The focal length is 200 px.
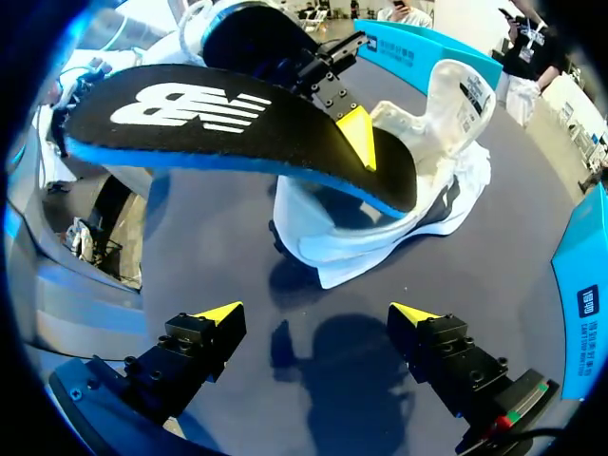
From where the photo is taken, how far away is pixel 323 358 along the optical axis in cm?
17.0

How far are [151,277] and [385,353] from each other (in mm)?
336

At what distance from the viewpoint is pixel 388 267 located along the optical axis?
0.20m

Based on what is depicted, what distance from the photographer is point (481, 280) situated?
0.17 metres

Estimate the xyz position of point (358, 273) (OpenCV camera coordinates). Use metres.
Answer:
(0.042, 0.040, 0.195)

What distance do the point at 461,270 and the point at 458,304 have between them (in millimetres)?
40

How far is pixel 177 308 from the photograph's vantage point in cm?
20.5

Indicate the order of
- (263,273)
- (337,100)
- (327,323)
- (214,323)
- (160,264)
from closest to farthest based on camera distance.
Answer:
(214,323), (337,100), (327,323), (263,273), (160,264)

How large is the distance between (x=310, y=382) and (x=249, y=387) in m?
0.07

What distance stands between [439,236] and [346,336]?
153 millimetres

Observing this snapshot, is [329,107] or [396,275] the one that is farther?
[396,275]

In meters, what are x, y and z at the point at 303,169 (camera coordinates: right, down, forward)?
(-0.005, -0.025, 0.075)

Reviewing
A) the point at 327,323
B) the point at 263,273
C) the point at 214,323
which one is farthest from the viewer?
the point at 263,273

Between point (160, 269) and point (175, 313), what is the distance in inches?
3.01

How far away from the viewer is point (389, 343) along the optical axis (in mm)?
167

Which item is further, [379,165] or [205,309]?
[205,309]

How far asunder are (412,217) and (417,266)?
79mm

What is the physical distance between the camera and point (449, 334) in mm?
60

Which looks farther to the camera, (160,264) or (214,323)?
(160,264)

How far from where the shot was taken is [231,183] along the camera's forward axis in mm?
271

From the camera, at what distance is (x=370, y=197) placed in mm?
103

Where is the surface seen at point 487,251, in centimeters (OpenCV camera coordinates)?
(21.7, 2.2, 18.5)

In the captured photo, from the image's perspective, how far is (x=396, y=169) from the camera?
0.415 feet
